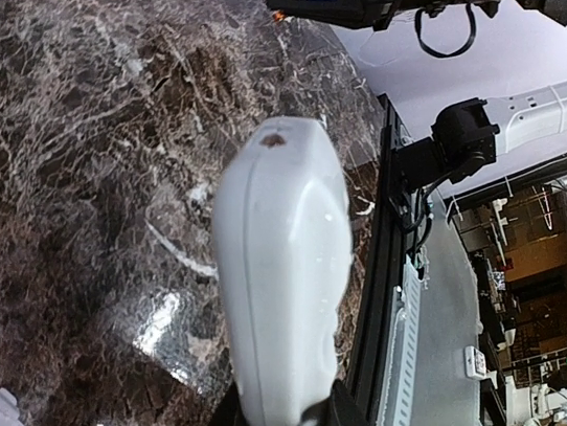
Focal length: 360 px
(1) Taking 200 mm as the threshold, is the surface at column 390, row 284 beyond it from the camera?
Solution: Yes
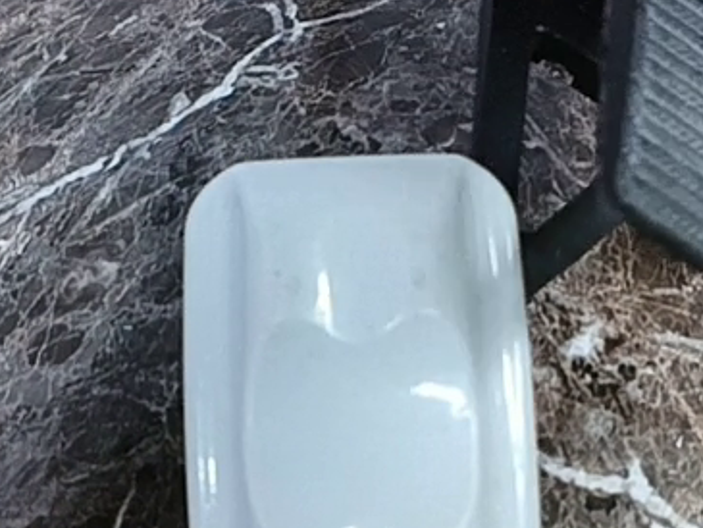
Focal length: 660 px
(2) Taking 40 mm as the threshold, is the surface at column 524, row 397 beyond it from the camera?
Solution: Yes
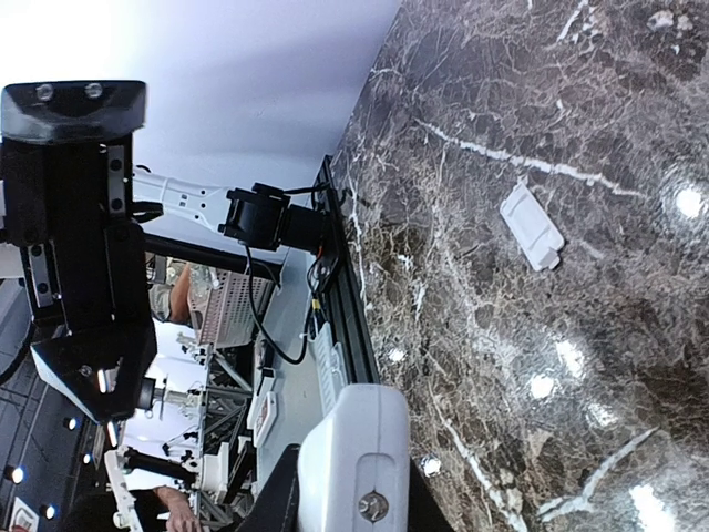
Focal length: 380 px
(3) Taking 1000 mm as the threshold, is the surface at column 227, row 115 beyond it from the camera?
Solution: No
